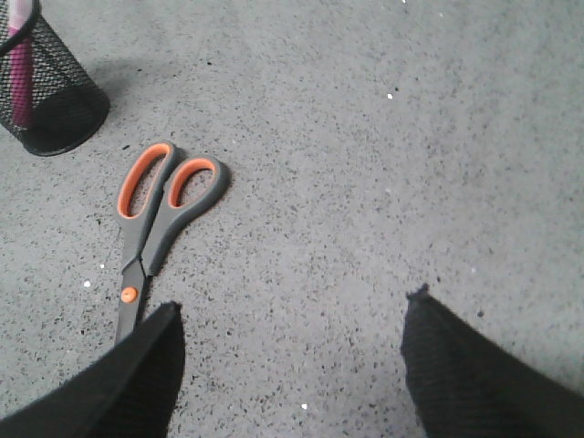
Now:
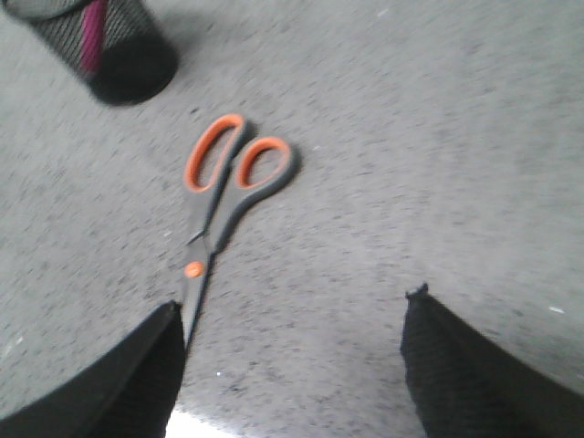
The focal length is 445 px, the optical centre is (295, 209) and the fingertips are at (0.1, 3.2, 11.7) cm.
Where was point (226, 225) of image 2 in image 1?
[160, 247]
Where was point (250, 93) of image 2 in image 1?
[179, 124]
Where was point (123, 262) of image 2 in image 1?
[58, 302]
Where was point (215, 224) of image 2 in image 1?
[148, 248]
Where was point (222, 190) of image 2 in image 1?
[154, 214]
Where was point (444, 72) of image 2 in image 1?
[357, 80]
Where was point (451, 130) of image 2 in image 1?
[369, 130]
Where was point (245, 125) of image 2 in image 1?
[174, 151]
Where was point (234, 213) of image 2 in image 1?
[168, 233]
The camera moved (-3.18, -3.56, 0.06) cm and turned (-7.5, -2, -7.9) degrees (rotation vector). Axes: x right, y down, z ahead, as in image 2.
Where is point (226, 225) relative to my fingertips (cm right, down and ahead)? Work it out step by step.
Same point in image 1: (160, 247)
Lens distortion: small
Corrected for the turn = (160, 247) rotated by (7.5, 2, 7.9) degrees = (177, 171)
Disparity in y = 171 - 225 = -54 px
Pixels from centre = 171 - 209 = -38 px
Depth = (focal length * move down - pixels from centre * move ahead) / disparity = (445 * (-3.56) - (-38) * 0.06) / (-54) = (-1584.2 - (-2.28)) / (-54) = -1581.92 / (-54) = 29.3 cm
Right of the camera = (x - centre x) * depth / focal length = (226 - 295) * 29.3 / 445 = -4.5 cm
Down from the camera = (y - centre y) * depth / focal length = (225 - 209) * 29.3 / 445 = 1.1 cm
Offset = (right, down, depth) - fingertips = (-4.5, 1.1, 29.3) - (0.1, 3.2, 11.7) = (-4.6, -2.1, 17.6) cm
Between the fingers? no
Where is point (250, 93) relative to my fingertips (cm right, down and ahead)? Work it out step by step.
Same point in image 1: (179, 124)
Lens distortion: small
Corrected for the turn = (179, 124) rotated by (7.5, 2, 7.9) degrees = (209, 48)
Disparity in y = 48 - 93 = -45 px
Pixels from centre = 48 - 209 = -161 px
Depth = (focal length * move down - pixels from centre * move ahead) / disparity = (445 * (-3.56) - (-161) * 0.06) / (-45) = (-1584.2 - (-9.66)) / (-45) = -1574.54 / (-45) = 35.0 cm
Right of the camera = (x - centre x) * depth / focal length = (250 - 295) * 35.0 / 445 = -3.5 cm
Down from the camera = (y - centre y) * depth / focal length = (93 - 209) * 35.0 / 445 = -9.1 cm
Offset = (right, down, depth) - fingertips = (-3.5, -9.1, 35.0) - (0.1, 3.2, 11.7) = (-3.6, -12.3, 23.3) cm
Between the fingers? no
